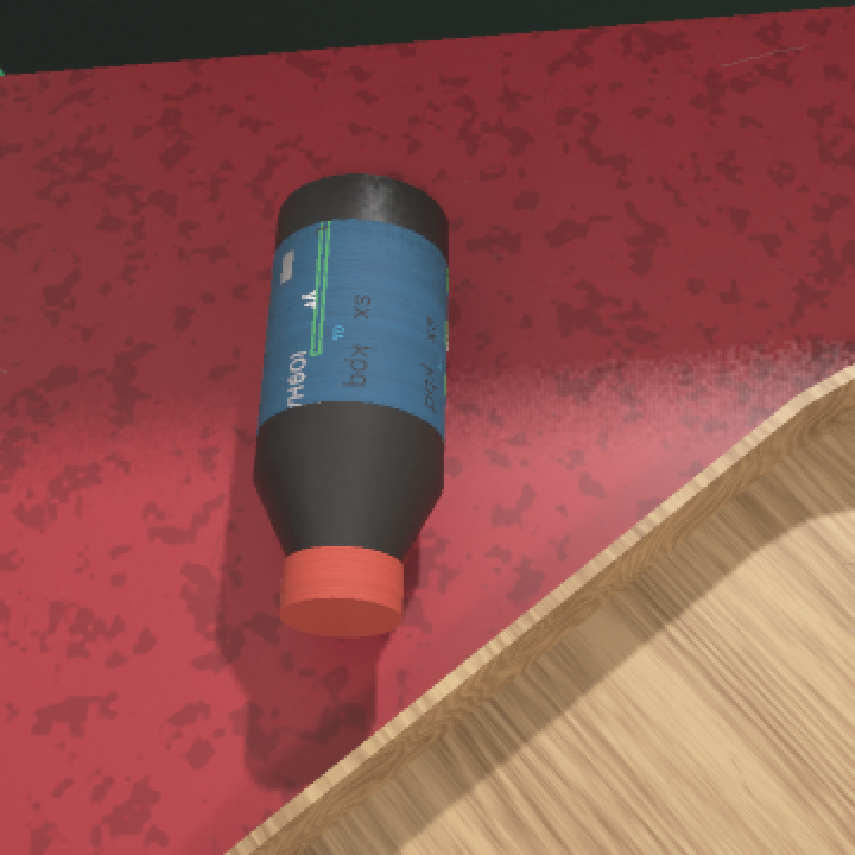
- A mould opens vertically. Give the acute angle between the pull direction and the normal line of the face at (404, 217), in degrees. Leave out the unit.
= 36
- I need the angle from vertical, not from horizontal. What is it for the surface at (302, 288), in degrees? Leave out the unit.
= 61
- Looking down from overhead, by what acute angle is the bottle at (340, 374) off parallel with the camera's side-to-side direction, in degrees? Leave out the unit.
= 89
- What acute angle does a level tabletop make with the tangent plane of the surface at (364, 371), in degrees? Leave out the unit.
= 14
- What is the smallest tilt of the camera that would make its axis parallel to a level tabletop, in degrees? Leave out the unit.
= 63
